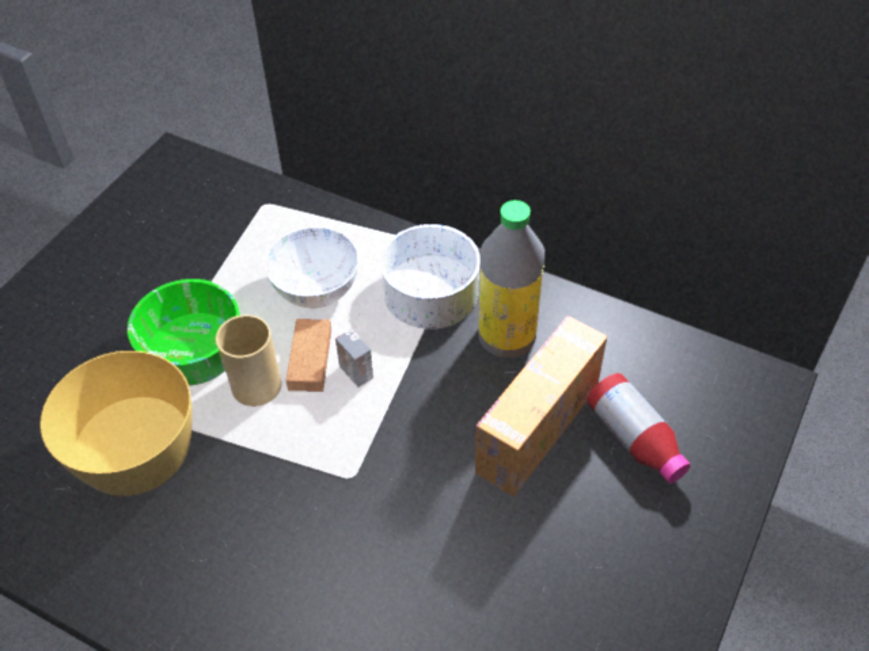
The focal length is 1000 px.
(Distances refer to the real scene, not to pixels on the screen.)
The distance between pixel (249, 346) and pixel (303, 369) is 6.8 cm.
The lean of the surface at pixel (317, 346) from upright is 90 degrees.
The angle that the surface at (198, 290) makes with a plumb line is 6 degrees.
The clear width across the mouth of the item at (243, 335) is 5.6 cm.
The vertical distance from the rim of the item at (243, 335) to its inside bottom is 9.1 cm.
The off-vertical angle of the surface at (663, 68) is 0 degrees.
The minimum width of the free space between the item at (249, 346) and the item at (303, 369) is 0.8 cm.
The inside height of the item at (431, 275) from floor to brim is 5.3 cm.
